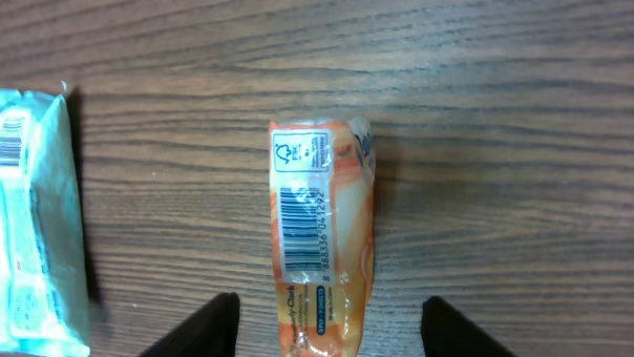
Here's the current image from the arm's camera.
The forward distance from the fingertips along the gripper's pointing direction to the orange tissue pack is 0.6 inches.
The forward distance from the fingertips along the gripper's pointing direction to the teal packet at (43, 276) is 2.0 inches.
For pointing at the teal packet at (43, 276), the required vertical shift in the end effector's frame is down.
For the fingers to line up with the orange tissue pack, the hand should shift 0.1 inches to the left.
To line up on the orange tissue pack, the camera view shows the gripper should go up.
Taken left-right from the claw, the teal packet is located 5.3 inches to the left.
